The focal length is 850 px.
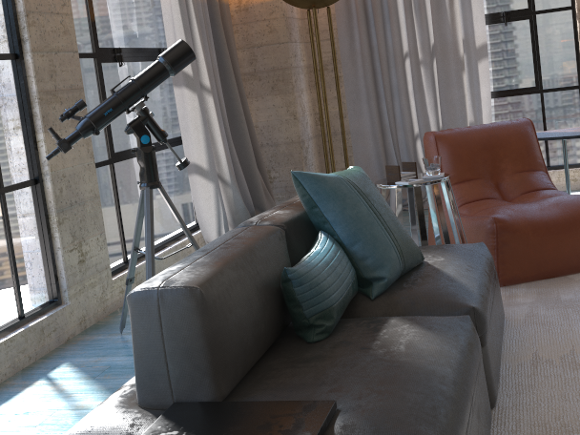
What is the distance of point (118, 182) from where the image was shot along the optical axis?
16.6ft

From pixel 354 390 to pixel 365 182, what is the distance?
1.25 m

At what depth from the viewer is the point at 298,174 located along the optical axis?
2.98 meters

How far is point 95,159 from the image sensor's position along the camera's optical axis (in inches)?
189

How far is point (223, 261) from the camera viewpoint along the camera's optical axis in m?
2.35

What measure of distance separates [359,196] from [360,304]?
0.40 meters

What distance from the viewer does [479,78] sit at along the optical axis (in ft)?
21.6

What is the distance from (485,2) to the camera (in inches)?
265

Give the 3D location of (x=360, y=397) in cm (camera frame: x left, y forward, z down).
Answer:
(-17, 206, 43)

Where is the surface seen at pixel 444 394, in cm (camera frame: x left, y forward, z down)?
(-38, 210, 43)

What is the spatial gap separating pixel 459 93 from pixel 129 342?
360 centimetres

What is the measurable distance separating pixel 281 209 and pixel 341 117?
324 cm

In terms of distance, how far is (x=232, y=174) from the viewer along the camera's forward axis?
5819 mm

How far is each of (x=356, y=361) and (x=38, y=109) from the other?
8.29 ft

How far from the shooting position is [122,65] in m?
5.19

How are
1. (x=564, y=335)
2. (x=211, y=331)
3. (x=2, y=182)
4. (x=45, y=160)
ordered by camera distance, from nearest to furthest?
(x=211, y=331) → (x=564, y=335) → (x=2, y=182) → (x=45, y=160)

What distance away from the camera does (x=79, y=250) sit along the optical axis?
444 centimetres

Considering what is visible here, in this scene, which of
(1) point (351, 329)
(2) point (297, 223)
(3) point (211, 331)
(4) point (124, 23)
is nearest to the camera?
(3) point (211, 331)

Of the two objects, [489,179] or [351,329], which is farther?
[489,179]

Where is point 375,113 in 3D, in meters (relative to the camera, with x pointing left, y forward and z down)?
(-0.69, 6.82, -0.85)

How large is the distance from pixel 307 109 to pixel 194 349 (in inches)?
200

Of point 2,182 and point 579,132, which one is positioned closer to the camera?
point 2,182
